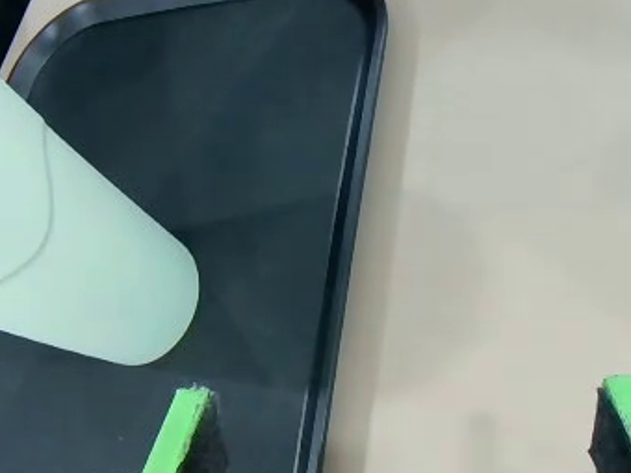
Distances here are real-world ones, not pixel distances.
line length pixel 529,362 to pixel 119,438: 7.3 inches
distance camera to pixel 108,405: 12.0 inches
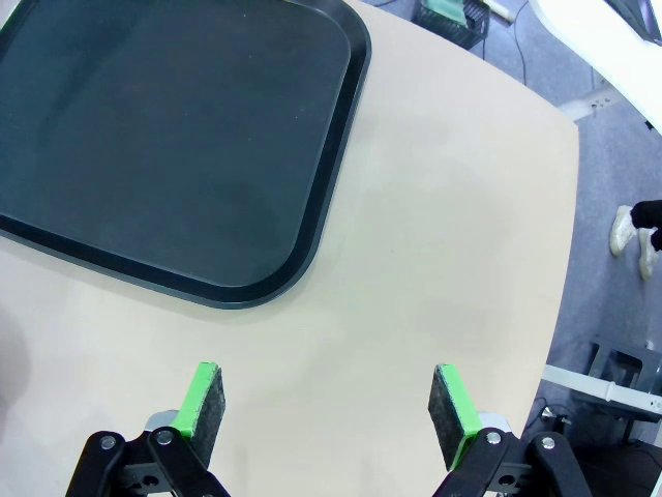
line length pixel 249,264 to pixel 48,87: 9.0 inches
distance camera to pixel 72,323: 8.8 inches
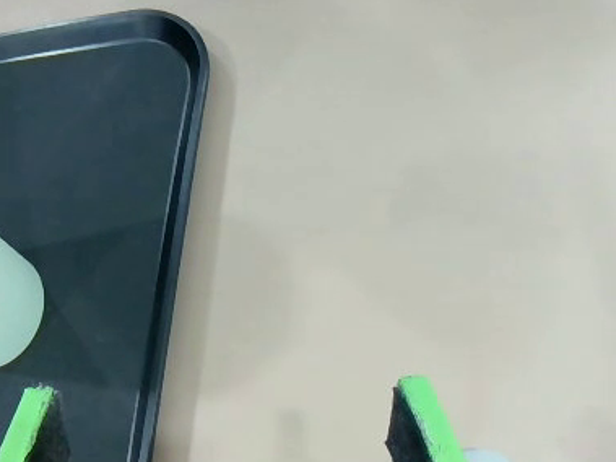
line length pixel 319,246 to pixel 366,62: 4.4 inches
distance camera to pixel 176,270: 10.7 inches
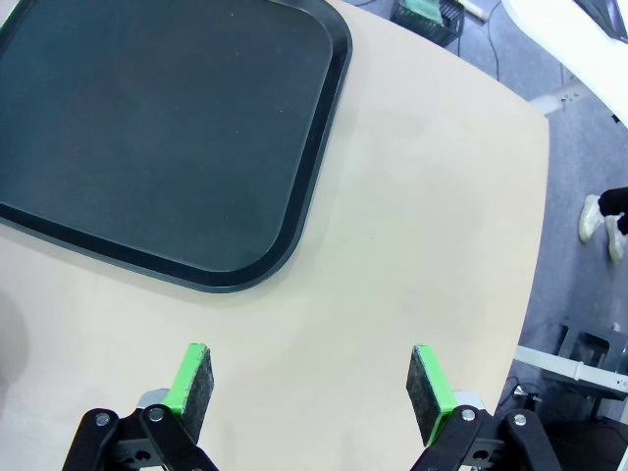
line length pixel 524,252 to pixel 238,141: 11.7 inches
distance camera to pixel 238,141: 10.1 inches
